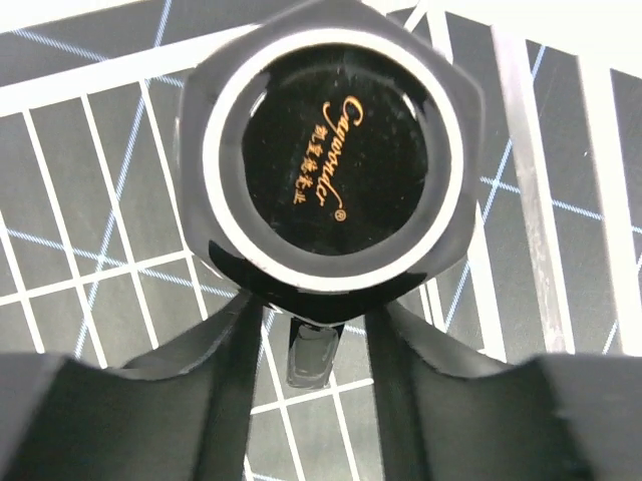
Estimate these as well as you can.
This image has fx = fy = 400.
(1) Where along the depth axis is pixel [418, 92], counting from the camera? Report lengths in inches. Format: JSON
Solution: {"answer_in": 2.9}
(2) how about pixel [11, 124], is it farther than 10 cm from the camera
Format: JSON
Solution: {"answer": true}
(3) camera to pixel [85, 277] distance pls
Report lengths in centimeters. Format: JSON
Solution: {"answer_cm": 22.5}
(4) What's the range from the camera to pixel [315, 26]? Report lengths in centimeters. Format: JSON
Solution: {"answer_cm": 7.1}
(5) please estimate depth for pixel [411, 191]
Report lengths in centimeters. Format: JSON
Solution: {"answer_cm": 7.8}
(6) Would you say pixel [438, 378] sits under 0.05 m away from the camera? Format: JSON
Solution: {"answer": false}
